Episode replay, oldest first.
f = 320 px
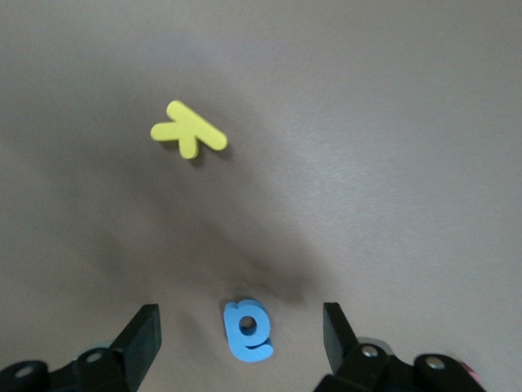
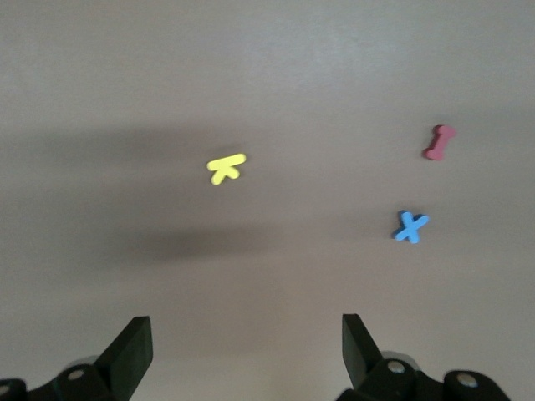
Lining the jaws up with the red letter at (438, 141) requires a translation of 17.0 centimetres to the right and 10.0 centimetres up.
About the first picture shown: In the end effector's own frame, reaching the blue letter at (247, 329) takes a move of 0.3 centimetres to the right, 1.5 centimetres down and 0.9 centimetres forward.
